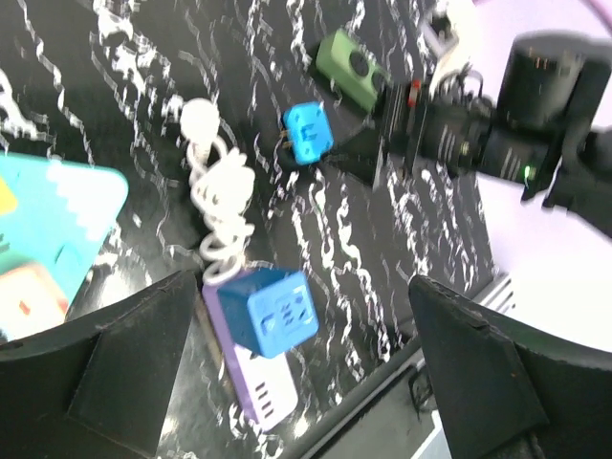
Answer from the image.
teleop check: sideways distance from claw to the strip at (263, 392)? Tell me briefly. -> 1.6 inches left, approximately.
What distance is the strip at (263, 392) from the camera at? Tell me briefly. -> Roughly 14.5 inches from the viewpoint.
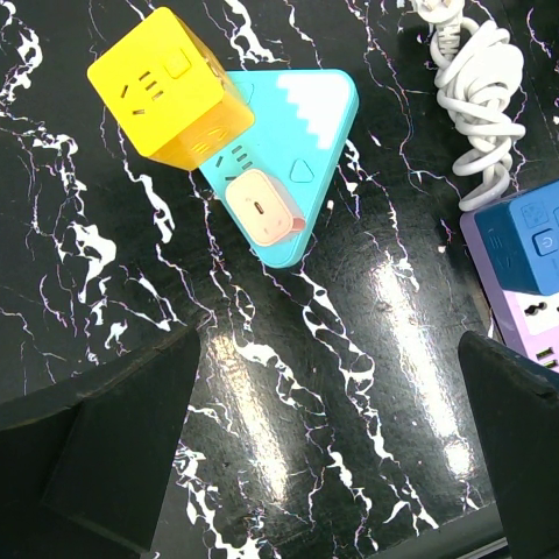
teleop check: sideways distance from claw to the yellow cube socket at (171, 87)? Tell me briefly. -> 3.4 inches left, approximately.
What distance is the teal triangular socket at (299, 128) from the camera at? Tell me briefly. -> Roughly 11.6 inches from the viewpoint.
